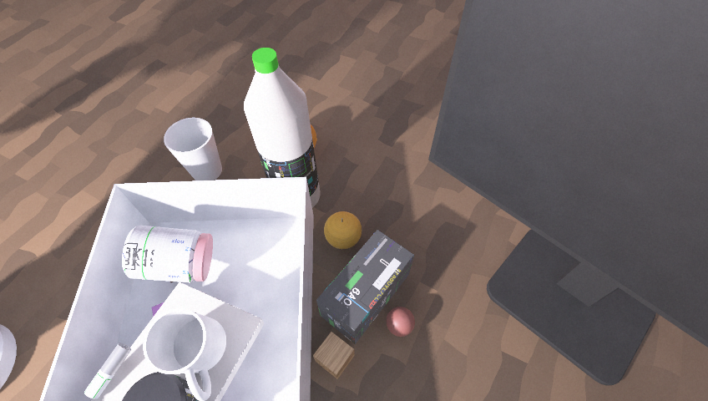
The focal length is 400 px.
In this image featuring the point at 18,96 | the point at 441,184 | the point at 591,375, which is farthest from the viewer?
the point at 18,96

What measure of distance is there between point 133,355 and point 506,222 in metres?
0.62

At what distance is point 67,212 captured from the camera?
29.15 inches

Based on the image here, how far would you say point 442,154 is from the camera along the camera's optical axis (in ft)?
2.05

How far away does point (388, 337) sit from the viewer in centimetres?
61.4

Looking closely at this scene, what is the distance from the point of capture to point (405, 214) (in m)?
0.73

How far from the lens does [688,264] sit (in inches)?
17.44

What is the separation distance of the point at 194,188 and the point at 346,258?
0.898ft

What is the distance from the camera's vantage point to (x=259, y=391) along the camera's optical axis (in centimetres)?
57.3

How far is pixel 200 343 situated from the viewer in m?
0.54

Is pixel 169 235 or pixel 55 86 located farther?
pixel 55 86

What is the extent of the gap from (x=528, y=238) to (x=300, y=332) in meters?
0.43

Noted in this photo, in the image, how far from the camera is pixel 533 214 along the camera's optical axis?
1.856ft

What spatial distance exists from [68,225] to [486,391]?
0.76 metres

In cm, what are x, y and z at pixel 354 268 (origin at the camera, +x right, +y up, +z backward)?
(0.1, -10.0, -59.0)

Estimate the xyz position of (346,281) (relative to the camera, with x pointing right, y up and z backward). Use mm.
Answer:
(-10, -118, -579)

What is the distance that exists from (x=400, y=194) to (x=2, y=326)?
26.54 inches

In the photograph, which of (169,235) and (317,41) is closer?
(169,235)

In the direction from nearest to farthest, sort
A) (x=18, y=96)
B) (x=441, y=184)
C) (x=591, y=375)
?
(x=591, y=375)
(x=441, y=184)
(x=18, y=96)

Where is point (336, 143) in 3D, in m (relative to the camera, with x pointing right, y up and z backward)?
(-0.035, 0.117, -0.824)

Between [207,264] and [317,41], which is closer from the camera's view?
[207,264]

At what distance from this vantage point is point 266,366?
0.59 meters

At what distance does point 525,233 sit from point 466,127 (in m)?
0.27
